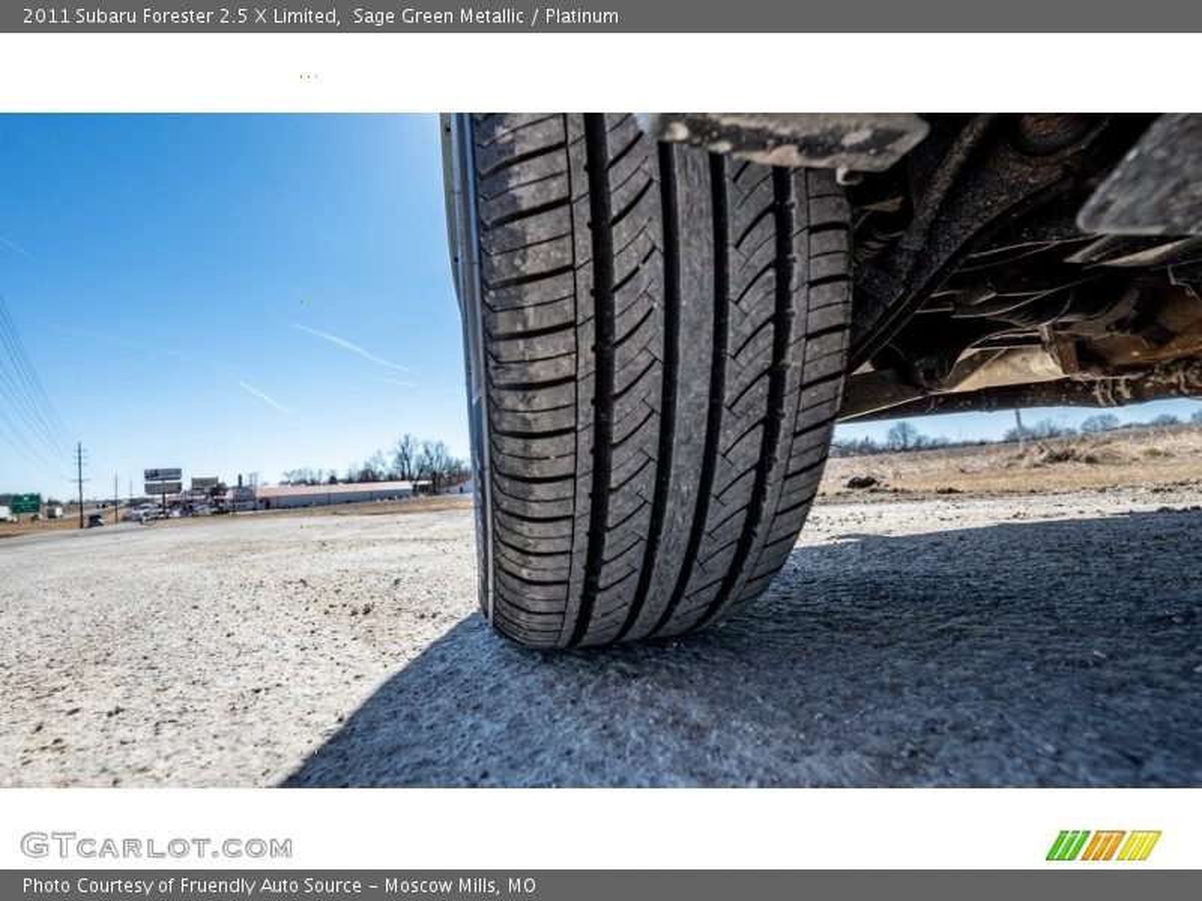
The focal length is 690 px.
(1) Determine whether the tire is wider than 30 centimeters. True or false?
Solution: false
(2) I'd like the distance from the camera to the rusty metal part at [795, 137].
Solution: 29.5 centimeters
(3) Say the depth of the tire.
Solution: 40.1 centimeters
